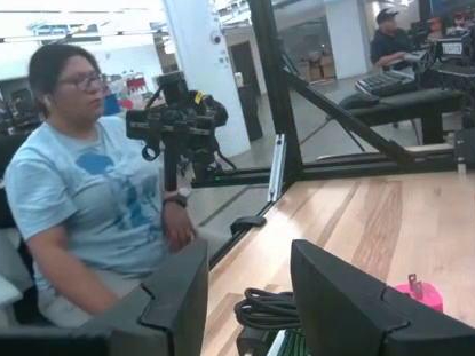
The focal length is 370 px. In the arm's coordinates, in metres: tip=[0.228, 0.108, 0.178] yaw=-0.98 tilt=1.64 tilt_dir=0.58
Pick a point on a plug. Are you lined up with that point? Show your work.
Plug: pixel (255, 340)
Where the gripper would land, going straight down: below the picture
Error right in the picture ≈ -0.012 m
Error up in the picture ≈ 0.179 m
Picture right, in the arm's axes = (cos(yaw), sin(yaw)) = (cos(-0.98), sin(-0.98)) = (0.557, -0.830)
Picture up, in the arm's axes = (-sin(yaw), cos(yaw)) = (0.830, 0.557)
Move = error right × picture right + error up × picture up = -0.012 × (0.557, -0.830) + 0.179 × (0.830, 0.557) = (0.142, 0.110) m
New position = tip + move = (0.228, 0.108) + (0.142, 0.110) = (0.370, 0.218) m
Distance to move = √(0.142² + 0.110²) = 0.180 m
Lined up (within 0.02 m)? 0.180 ≥ 0.02, so no
